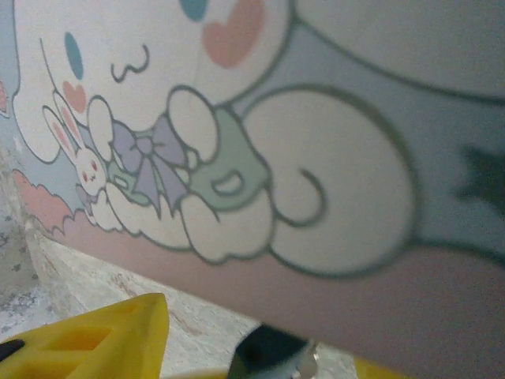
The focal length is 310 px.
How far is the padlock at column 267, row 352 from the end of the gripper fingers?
0.7in.
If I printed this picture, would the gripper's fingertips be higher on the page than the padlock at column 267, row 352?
Yes.
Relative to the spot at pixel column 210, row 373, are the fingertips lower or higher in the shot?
Higher.
